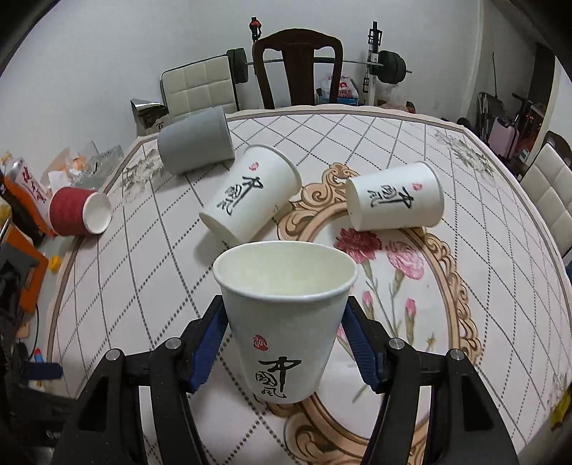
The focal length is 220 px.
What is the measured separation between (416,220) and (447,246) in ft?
0.226

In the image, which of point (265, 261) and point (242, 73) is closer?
point (265, 261)

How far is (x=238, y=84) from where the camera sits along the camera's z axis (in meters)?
1.599

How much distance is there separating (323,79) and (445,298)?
2.072 metres

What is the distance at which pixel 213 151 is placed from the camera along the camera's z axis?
27.3 centimetres

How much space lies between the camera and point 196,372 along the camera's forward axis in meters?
0.062

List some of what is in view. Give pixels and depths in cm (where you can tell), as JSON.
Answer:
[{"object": "red ribbed cup", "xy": [77, 211]}, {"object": "white paper cup", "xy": [284, 315], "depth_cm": 7.9}, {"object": "grey cup", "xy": [195, 143], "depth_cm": 25.7}]

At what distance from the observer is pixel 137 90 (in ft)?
2.196

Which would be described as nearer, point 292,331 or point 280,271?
point 292,331

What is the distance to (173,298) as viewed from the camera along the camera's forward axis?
0.634 feet

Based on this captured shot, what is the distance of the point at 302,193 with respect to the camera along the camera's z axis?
26.2cm

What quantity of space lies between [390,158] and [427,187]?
156mm

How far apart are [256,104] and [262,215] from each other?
2.113m

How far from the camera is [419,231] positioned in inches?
8.61

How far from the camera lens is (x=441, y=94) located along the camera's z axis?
1667 millimetres

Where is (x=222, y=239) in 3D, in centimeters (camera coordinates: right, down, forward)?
(-6.3, -0.3, 22.2)

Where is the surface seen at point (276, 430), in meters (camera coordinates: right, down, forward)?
(-0.006, 0.143, 0.123)
